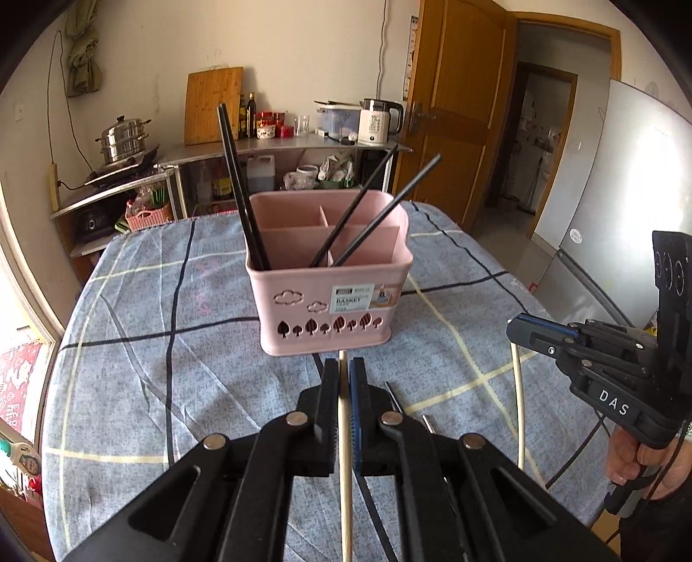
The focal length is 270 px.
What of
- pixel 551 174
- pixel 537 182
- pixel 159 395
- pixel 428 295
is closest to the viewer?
pixel 159 395

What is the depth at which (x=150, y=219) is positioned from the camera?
3.017 ft

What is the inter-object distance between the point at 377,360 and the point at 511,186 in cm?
371.8

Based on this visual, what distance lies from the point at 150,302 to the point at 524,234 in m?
3.184

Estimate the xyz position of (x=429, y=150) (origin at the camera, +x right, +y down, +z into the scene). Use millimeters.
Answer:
(499, -842, 1300)

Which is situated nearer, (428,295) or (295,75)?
(428,295)

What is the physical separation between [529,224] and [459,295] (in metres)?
3.370

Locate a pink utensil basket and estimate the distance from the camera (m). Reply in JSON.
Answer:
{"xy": [328, 303], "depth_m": 0.242}

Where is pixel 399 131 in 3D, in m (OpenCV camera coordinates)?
(0.279, -0.809, 1.094)

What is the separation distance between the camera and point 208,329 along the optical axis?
0.281 meters

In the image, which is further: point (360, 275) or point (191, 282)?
point (191, 282)

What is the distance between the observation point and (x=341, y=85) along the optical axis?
3.912 ft

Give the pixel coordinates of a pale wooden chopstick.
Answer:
(346, 454)

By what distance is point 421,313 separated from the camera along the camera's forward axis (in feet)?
1.095

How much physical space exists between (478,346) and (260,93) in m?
1.549

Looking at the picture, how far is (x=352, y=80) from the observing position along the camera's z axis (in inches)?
46.53

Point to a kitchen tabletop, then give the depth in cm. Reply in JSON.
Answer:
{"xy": [129, 389], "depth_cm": 20.6}

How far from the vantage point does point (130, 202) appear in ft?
2.921

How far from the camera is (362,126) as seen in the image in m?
1.067

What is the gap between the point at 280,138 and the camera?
3.802 feet
